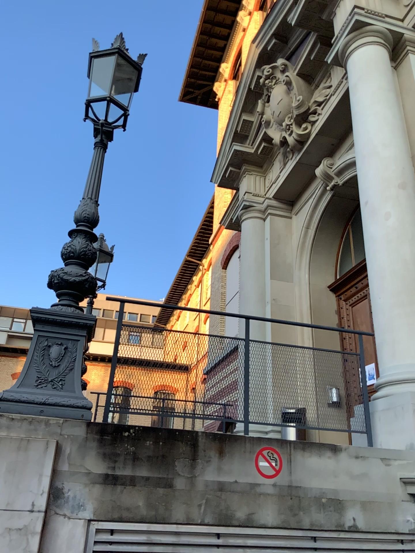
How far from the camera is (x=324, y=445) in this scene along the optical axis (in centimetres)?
329

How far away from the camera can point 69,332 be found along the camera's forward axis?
3.30 metres

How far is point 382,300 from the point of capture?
4344mm

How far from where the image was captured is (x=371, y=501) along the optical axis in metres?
3.16

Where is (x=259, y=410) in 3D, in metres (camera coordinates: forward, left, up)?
(3.65, -0.42, -1.12)

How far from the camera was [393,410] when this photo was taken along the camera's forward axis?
3.77 m

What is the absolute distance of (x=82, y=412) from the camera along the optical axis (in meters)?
2.98

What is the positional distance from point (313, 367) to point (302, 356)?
134mm

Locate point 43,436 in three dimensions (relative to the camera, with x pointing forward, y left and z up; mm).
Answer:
(2742, 981, -995)

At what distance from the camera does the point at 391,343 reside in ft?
13.4

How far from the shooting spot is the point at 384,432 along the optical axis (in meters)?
3.78

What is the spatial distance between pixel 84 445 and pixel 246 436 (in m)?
1.10

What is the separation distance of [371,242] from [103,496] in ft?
11.2

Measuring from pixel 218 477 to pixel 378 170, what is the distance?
11.6 feet

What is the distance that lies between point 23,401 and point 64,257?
1.14 meters

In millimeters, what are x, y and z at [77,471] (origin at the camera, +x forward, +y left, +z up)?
(2760, 778, -1210)

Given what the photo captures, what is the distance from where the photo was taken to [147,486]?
284cm
